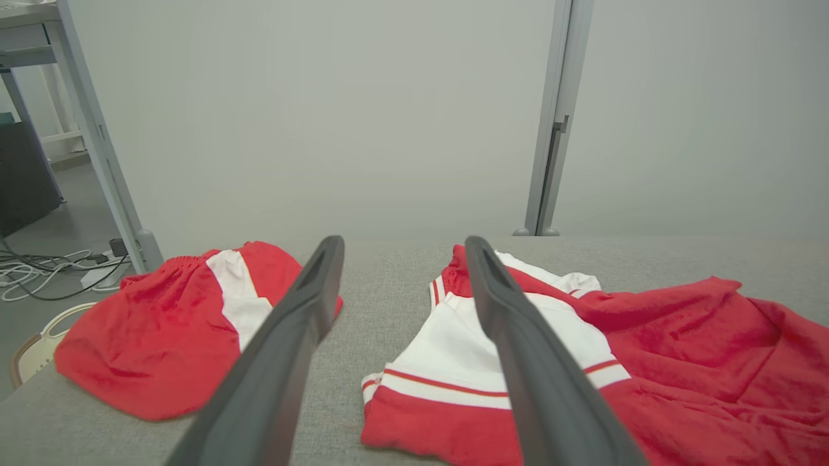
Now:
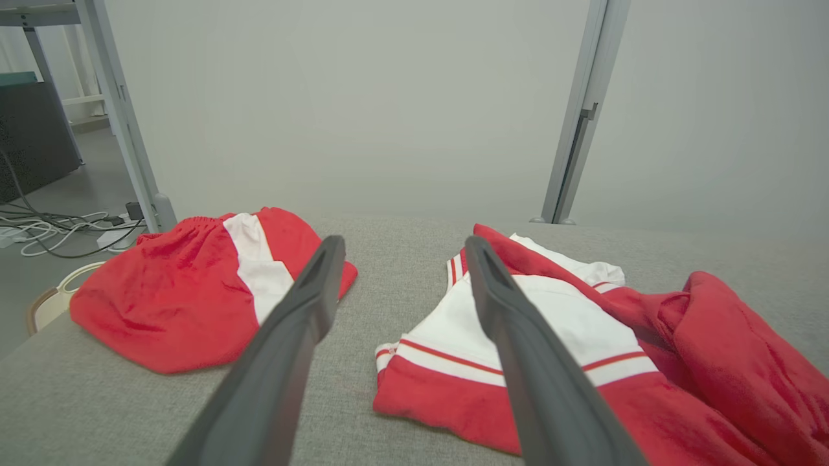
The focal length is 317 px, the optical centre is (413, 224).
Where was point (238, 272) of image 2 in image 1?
[223, 311]
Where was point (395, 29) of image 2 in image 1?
[369, 57]
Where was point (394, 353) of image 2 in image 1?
[379, 384]
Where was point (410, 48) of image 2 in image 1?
[385, 74]
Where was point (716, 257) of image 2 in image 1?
[690, 259]
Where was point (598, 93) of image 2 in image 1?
[568, 105]
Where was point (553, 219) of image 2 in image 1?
[536, 229]
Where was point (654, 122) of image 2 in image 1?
[624, 130]
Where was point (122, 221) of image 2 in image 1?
[106, 259]
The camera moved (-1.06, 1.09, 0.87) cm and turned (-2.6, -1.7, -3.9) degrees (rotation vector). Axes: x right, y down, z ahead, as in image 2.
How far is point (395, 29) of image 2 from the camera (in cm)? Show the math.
Match in image 1: (369, 57)
Lens distortion: small
With the camera's turn undone = (369, 57) rotated by (2.6, 1.7, 3.9) degrees = (390, 36)
Shift in y = 36 - 29 = 7 px, too small to triangulate
Depth ≈ 58.6 cm
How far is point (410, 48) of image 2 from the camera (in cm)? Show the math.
Match in image 1: (385, 74)
Lens distortion: small
With the camera's turn undone = (385, 74) rotated by (2.6, 1.7, 3.9) degrees = (405, 55)
Shift in y = 55 - 48 = 7 px, too small to triangulate
Depth ≈ 59.9 cm
